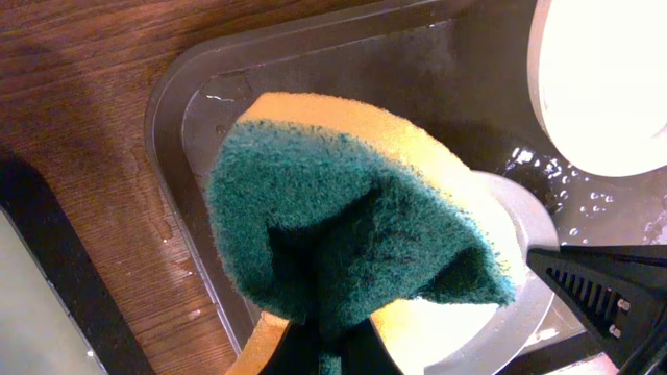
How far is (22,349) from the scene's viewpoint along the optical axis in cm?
19.8

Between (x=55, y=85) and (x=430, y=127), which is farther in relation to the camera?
(x=430, y=127)

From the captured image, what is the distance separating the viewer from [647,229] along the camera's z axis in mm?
269

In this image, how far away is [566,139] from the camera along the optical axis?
20.9cm

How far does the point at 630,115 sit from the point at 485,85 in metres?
0.108

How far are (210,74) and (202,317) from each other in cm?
15.0

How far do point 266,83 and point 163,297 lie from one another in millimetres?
144

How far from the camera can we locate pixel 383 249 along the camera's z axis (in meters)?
0.071

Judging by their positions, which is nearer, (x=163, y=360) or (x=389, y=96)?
(x=389, y=96)

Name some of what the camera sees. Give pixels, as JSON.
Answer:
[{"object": "green sponge", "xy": [354, 229]}]

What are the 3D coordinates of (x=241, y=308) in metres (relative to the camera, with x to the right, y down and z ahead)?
(-0.061, 0.078, 0.219)

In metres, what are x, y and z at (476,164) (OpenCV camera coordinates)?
(0.091, -0.016, 0.218)

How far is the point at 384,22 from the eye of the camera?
0.179 metres

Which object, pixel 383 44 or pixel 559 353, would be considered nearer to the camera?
pixel 383 44

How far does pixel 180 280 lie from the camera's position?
20.5 cm

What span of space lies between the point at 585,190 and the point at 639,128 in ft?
0.168

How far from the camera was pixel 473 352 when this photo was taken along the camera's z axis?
0.260 meters

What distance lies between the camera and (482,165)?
8.63 inches
